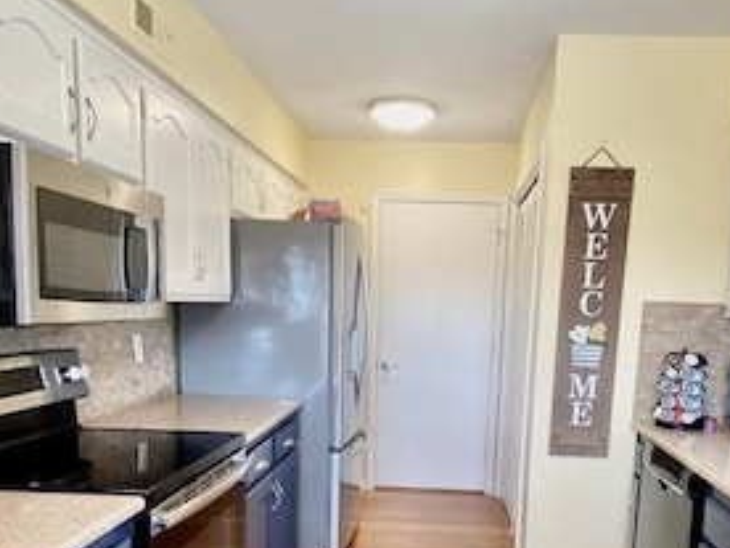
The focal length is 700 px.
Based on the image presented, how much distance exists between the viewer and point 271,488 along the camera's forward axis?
2.84m

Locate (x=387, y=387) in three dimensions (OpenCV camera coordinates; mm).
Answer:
(184, 862, 5023)

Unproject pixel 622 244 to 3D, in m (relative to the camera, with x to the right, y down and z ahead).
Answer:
(1.09, -0.10, 2.91)

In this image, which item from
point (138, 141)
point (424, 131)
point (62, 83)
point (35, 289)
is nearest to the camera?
point (35, 289)

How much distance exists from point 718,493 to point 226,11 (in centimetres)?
255

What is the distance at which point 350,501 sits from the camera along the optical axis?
12.1ft

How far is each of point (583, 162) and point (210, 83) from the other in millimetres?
1579

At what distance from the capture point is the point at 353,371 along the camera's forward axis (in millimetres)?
3584

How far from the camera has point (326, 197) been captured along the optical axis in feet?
16.8

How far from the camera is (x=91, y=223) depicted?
194 centimetres

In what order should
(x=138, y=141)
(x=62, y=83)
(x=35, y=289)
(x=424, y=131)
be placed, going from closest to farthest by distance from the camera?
(x=35, y=289), (x=62, y=83), (x=138, y=141), (x=424, y=131)

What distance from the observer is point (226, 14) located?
3.10 metres

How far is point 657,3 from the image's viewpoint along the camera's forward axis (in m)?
2.70

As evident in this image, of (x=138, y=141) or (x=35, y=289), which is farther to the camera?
(x=138, y=141)

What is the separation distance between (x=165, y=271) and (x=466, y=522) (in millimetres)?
2593

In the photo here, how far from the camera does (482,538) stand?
12.7ft

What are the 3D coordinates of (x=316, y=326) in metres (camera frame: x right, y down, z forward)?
(-0.21, 0.28, 3.30)

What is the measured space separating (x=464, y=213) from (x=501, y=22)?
6.94ft

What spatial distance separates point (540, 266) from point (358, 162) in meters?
2.33

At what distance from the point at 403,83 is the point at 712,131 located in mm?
1535

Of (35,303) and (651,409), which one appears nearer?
(35,303)

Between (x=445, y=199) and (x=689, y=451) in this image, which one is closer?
(x=689, y=451)

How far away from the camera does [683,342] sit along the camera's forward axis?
285 cm
